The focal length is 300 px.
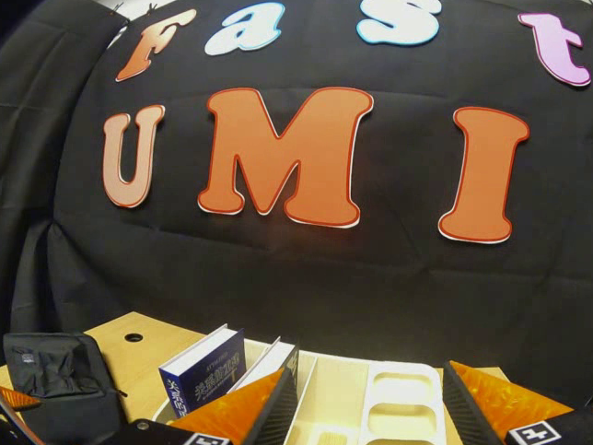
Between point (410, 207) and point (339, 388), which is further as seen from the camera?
point (410, 207)

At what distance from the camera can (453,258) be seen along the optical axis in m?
0.497

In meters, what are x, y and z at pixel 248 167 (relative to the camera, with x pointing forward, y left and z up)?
(0.591, 0.102, 0.127)

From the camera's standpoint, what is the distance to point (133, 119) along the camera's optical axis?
685mm

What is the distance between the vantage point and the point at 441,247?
0.500 meters

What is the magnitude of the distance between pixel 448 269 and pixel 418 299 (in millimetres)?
95

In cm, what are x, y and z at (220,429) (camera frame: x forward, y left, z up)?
(8.2, 3.4, -8.5)

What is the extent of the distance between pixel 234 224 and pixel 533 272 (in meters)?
0.644

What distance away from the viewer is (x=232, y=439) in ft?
0.251

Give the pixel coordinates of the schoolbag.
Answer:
[61,380]

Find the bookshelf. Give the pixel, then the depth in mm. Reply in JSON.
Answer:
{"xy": [401, 435], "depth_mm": 226}

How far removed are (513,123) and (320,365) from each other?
1.910ft

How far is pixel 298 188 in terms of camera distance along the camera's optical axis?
0.563 metres

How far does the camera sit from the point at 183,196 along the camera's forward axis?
66.3 centimetres

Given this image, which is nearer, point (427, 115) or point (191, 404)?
point (191, 404)

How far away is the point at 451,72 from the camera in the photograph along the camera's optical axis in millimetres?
438

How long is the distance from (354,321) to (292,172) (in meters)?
0.372

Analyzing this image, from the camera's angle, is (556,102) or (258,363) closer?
(258,363)

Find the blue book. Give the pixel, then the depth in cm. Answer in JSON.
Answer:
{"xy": [203, 380], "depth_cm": 28.6}

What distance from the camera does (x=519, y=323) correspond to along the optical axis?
47.0 cm
